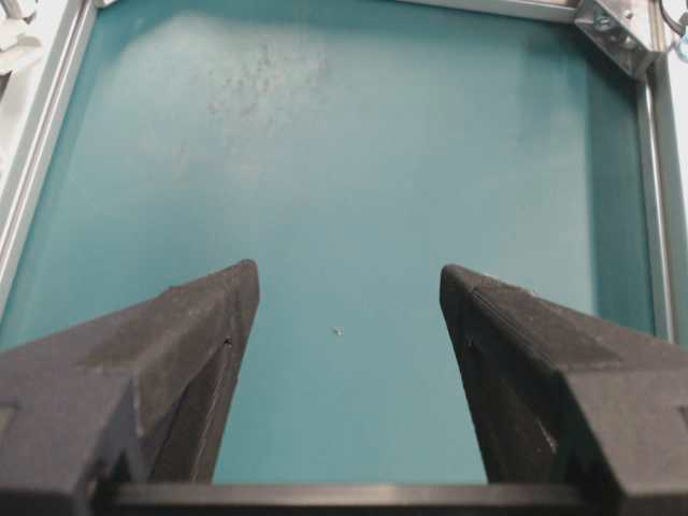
(1) In this picture, how far from the camera is pixel [19, 303]? Give it in mm.
Solution: 242 mm
(2) Is pixel [242, 300] or is pixel [602, 111] the farther one from the camera?
Solution: pixel [602, 111]
(3) Need depth of pixel [457, 202] from the camera. Give it in mm.
Solution: 273 mm
(4) How far off is pixel [661, 76] from whoever took this picture? Give it in mm.
Solution: 277 mm
(5) Has pixel [103, 154] got more than 160 mm of space between it and the camera?
Solution: yes
(6) What's the 3D distance pixel [242, 300] to pixel [602, 111]? Give it in mm.
Solution: 213 mm
(7) Tell me if pixel [462, 32] is beyond 150 mm from the camera.
Solution: yes
